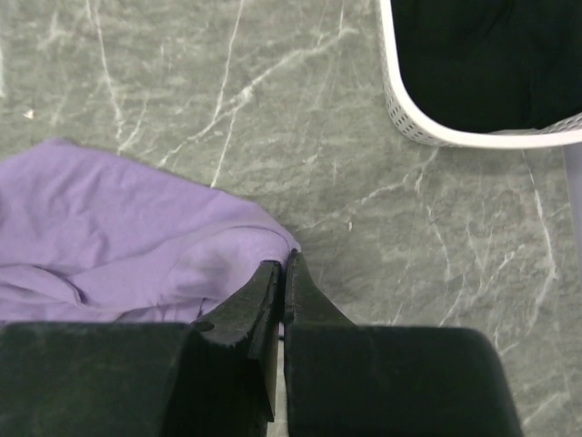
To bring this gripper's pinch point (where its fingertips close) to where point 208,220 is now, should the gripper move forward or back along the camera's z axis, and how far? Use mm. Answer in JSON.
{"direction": "forward", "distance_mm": 224}

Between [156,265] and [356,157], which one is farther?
[356,157]

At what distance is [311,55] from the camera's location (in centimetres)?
40.9

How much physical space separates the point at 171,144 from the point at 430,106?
0.925ft

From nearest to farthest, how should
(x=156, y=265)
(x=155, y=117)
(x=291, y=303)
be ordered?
(x=291, y=303) < (x=156, y=265) < (x=155, y=117)

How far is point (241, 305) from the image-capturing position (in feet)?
0.297

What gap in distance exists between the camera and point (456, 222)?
0.398 m

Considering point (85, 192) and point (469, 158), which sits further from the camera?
point (469, 158)

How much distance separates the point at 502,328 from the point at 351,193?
0.222 meters

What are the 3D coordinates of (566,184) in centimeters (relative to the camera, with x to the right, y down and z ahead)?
(31.4, -3.8, 41.4)

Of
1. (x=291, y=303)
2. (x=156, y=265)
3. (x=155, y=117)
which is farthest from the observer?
(x=155, y=117)

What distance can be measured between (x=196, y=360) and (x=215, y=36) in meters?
0.434

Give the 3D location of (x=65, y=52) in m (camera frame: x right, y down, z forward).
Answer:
(-0.257, -0.181, 0.390)

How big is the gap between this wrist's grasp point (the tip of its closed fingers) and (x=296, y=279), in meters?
0.039

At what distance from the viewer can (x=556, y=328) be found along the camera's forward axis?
1.290 ft

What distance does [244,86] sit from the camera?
1.309ft

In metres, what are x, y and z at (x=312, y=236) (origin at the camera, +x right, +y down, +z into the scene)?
(0.015, 0.021, 0.385)

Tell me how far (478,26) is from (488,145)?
0.562 ft

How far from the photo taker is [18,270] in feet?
1.127

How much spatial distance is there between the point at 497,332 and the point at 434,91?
0.271 meters

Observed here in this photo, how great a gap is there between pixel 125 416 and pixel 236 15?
456 mm

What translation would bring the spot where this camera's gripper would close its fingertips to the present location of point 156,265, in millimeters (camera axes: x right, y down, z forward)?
(-137, 30, 209)

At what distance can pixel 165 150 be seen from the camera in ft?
1.263

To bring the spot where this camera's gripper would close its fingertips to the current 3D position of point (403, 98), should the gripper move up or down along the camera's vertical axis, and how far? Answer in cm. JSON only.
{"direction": "up", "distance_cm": 12.3}

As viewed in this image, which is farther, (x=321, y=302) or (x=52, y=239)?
(x=52, y=239)

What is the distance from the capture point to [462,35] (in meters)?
0.393

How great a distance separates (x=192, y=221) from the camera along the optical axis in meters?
0.376
